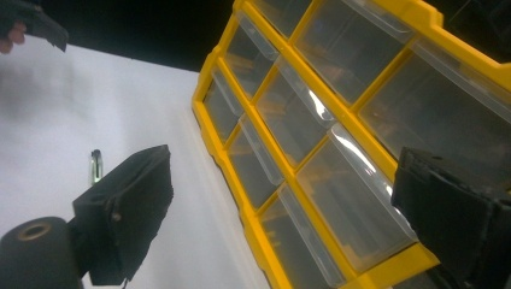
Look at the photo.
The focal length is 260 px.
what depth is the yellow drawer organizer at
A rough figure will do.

29 centimeters

